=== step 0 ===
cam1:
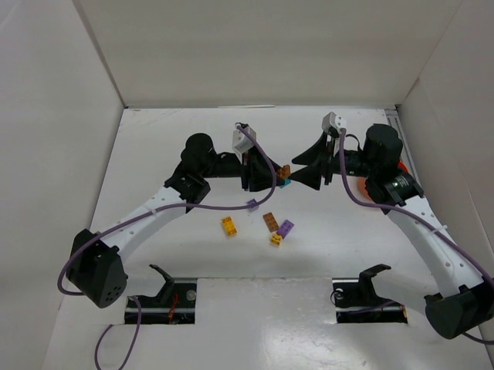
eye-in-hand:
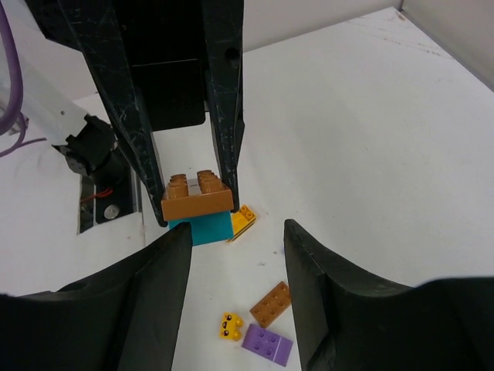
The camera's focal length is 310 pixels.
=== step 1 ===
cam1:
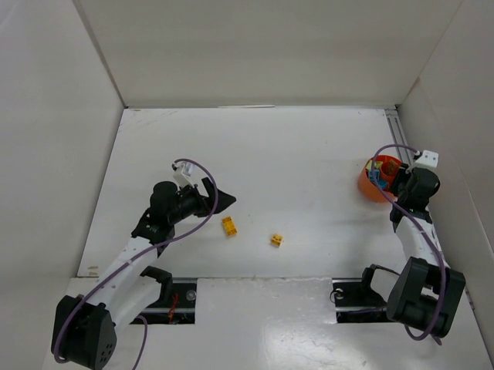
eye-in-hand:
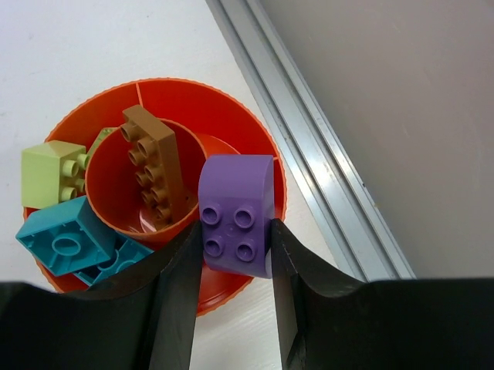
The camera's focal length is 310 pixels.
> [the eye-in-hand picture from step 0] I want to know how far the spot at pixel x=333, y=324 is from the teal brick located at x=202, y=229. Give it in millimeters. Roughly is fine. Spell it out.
ninety-two millimetres
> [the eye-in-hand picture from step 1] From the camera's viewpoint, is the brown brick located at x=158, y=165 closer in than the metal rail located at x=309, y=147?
yes
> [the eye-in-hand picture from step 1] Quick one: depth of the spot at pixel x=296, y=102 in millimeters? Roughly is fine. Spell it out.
three hundred twenty-nine millimetres
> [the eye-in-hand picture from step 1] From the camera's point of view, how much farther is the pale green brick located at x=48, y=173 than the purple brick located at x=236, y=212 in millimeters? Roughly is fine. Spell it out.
thirty-one millimetres
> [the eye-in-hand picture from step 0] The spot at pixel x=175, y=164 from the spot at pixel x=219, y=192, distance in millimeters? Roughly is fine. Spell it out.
four hundred eighty-five millimetres
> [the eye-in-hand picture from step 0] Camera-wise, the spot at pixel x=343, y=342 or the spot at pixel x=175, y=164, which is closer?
the spot at pixel x=343, y=342
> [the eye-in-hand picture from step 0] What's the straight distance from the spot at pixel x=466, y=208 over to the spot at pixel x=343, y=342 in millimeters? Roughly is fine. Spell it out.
five hundred three millimetres
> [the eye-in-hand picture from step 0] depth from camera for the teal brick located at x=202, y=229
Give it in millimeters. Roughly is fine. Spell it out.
one hundred forty-seven millimetres
